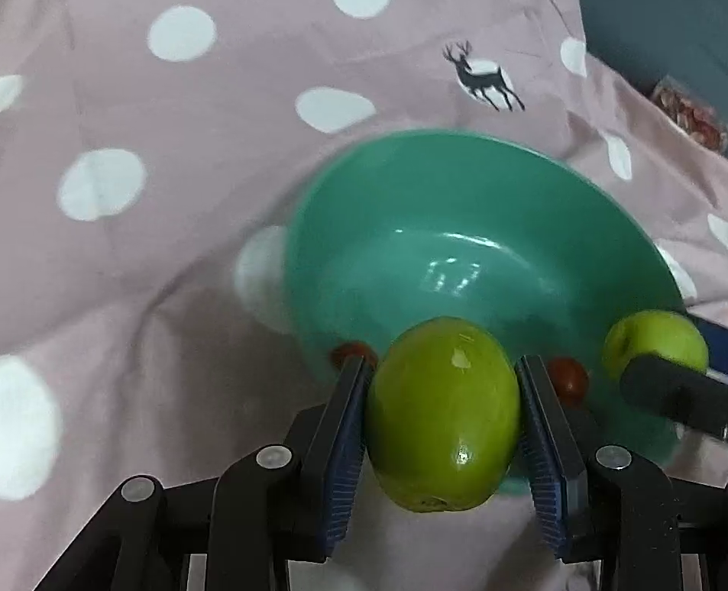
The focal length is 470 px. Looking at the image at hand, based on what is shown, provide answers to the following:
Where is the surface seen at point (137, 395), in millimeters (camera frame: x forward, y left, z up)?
(196, 105, -47)

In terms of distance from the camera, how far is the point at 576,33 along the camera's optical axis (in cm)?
51.4

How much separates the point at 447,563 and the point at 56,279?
25.9 cm

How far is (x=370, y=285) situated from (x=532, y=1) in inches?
17.02

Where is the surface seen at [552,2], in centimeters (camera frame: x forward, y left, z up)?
(48.4, -23.2, 37.7)

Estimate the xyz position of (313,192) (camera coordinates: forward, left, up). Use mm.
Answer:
(210, 24, 46)

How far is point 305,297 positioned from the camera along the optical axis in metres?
0.21

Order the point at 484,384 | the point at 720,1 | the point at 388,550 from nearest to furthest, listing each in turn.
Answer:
1. the point at 484,384
2. the point at 388,550
3. the point at 720,1

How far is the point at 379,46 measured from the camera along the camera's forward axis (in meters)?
0.45

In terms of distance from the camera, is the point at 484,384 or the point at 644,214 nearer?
the point at 484,384

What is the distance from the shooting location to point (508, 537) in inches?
7.83

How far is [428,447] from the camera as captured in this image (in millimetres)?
90

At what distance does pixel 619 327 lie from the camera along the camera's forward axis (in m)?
0.14

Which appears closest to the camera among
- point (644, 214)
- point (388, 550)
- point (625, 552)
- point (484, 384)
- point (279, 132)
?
point (625, 552)

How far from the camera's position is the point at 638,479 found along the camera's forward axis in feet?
0.22

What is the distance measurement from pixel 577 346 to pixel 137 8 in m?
0.49

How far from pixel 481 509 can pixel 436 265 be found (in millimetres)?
150

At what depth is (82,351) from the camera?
0.652 ft

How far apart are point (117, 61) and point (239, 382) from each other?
0.33 metres

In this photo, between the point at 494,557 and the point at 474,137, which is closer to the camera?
the point at 494,557

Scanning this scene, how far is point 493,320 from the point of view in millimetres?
280

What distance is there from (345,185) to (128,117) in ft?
0.72
